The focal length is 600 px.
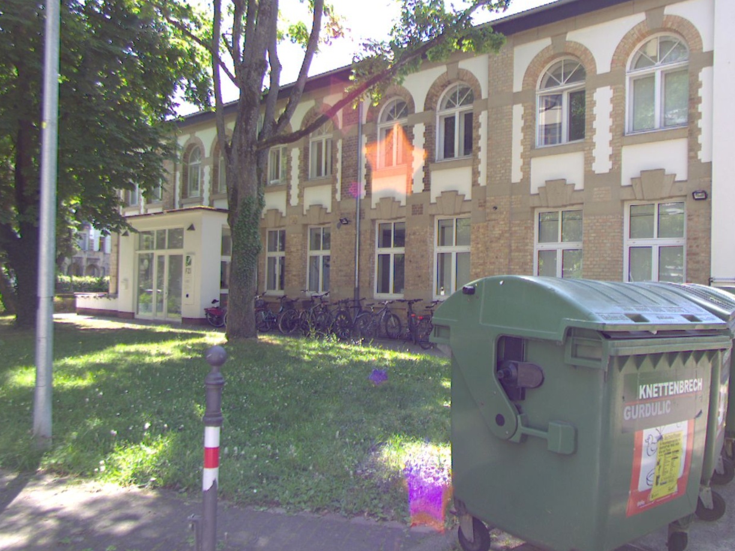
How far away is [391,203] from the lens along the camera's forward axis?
16.9m

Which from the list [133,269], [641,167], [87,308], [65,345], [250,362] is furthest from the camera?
[87,308]

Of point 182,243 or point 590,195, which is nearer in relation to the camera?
point 590,195

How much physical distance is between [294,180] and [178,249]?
4716 millimetres

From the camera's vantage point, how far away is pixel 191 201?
77.1 ft

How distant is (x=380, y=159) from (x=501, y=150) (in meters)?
4.34

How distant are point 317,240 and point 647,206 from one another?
10.9 meters

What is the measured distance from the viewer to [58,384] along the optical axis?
22.4 feet

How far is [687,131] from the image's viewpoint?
476 inches

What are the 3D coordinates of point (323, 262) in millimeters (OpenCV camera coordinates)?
(-1418, -390, 19080)

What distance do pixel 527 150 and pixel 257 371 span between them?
928cm

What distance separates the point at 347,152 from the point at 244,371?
11.1m

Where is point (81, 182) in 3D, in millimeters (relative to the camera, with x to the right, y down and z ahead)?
(-6568, -2065, 13618)

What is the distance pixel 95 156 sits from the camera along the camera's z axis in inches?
529

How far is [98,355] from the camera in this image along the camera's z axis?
955 centimetres

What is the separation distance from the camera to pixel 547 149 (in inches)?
552

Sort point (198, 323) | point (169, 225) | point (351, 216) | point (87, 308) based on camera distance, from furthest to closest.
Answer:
1. point (87, 308)
2. point (169, 225)
3. point (198, 323)
4. point (351, 216)

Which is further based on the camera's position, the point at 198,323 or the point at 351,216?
the point at 198,323

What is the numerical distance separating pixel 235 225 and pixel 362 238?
5.98 m

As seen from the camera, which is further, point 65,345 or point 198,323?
point 198,323

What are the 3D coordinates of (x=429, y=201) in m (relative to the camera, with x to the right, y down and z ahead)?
(1.67, -1.91, 16.17)

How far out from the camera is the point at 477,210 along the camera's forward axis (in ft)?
49.8

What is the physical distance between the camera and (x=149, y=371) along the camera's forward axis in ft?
25.2
